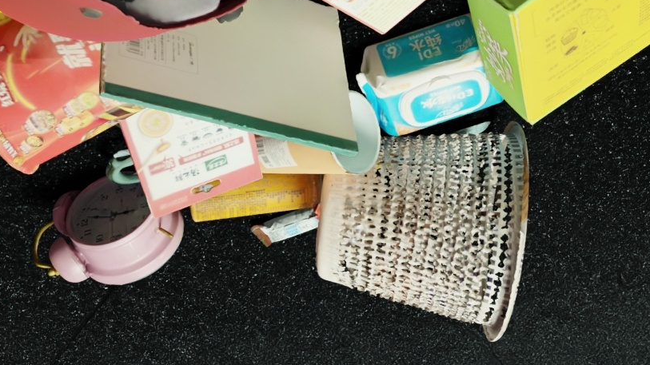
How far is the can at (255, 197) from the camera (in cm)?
81.0
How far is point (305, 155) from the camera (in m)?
0.674
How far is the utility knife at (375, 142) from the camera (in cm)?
84.8
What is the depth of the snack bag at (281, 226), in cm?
91.7
